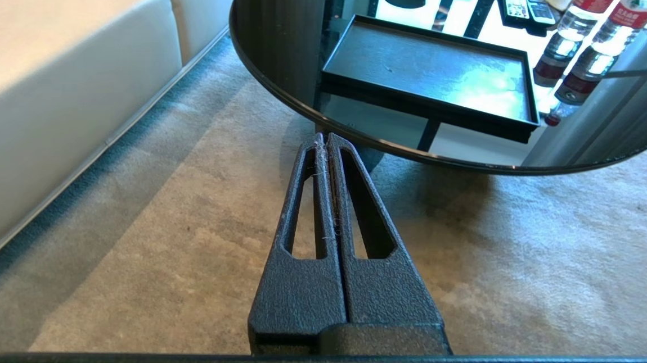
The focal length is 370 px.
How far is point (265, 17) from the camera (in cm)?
80.4
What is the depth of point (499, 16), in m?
0.880
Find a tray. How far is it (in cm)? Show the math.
Pixel: (442, 77)
Edge pixels: (334, 49), (534, 99)
Apparent span = sqrt((534 - 334)**2 + (99 - 49)**2) = 206 px
True span ~ 36.7 cm
Depth = focal length * true span / apparent span = 370 * 36.7 / 206 = 65.9 cm
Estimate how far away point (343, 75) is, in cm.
63.7
